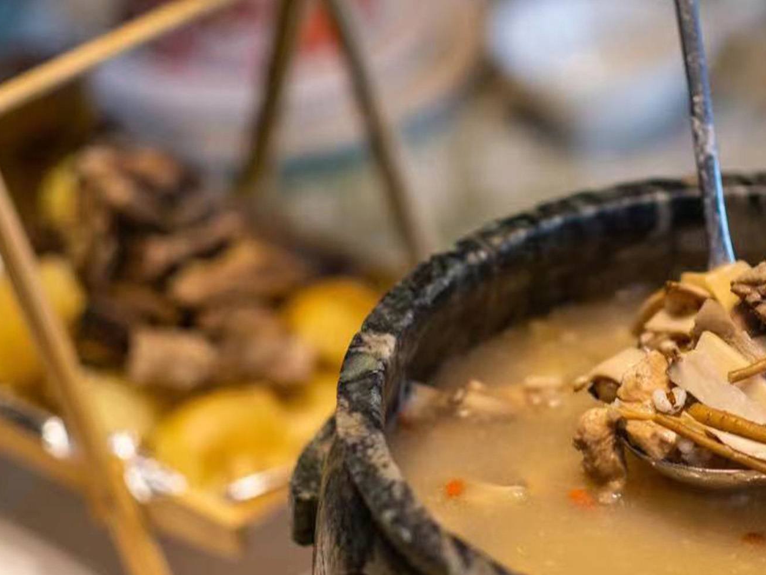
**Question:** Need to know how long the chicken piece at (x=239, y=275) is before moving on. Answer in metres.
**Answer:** 0.060 m

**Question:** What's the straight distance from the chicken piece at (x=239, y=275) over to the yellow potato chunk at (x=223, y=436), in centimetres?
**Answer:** 9.4 cm

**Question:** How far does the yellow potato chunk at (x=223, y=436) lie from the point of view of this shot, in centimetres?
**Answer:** 85.2 cm

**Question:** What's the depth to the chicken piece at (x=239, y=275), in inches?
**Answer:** 36.1 in

